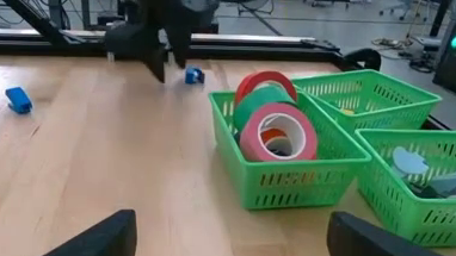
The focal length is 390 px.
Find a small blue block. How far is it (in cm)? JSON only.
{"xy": [19, 104], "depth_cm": 47.2}
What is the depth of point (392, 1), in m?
3.86
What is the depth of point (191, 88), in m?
0.58
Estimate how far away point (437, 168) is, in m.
0.38
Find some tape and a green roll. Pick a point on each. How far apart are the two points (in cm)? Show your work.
Tape: pixel (277, 116), depth ≈ 33.8 cm
Green roll: pixel (266, 94), depth ≈ 36.5 cm
Difference in the image plane ≈ 2.4 cm
Depth difference = 36.5 - 33.8 = 2.7 cm
Total distance = sqrt(difference in the image plane^2 + depth difference^2) = sqrt(2.4^2 + 2.7^2) = 3.6 cm
